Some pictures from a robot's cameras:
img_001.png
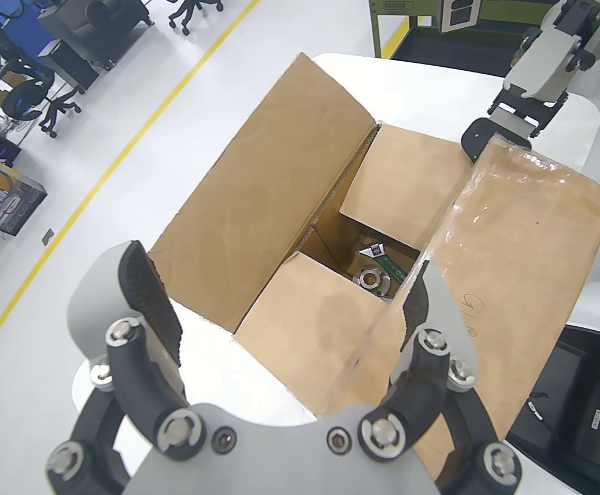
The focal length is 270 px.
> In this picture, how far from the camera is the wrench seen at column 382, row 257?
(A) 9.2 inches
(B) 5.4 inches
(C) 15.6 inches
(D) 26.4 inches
C
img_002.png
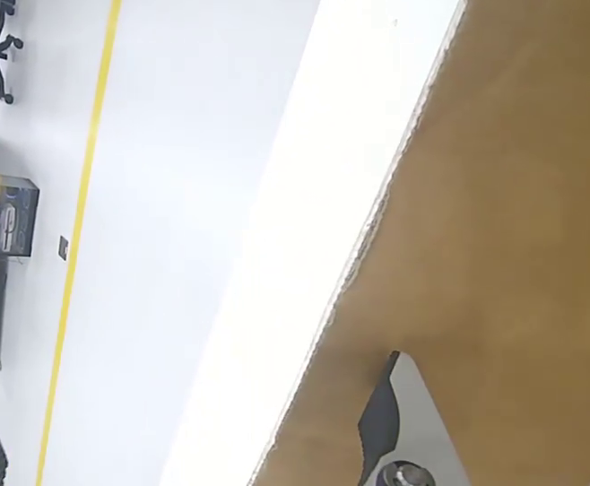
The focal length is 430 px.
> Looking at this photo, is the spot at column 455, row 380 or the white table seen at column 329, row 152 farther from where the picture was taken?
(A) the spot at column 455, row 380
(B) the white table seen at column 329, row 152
B
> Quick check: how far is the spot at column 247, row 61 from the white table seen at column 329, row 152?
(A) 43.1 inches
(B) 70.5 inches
A
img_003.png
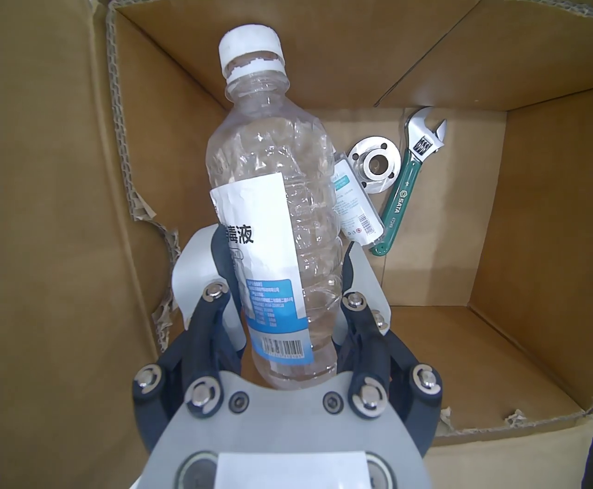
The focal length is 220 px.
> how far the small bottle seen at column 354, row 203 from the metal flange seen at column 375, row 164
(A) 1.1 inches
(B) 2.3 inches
B
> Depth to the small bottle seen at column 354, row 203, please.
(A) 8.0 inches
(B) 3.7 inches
A
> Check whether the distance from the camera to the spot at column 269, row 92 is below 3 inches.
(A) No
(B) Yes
A
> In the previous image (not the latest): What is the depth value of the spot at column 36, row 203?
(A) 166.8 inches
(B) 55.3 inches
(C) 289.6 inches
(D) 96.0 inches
D
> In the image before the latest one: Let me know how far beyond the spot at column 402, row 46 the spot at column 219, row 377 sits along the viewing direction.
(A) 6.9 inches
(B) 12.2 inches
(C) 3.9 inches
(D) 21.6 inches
C
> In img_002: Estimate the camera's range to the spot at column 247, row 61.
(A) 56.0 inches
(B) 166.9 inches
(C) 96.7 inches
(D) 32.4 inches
A
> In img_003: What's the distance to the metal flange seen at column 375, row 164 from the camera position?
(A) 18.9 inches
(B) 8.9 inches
B
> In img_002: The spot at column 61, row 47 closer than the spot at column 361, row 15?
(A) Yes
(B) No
B
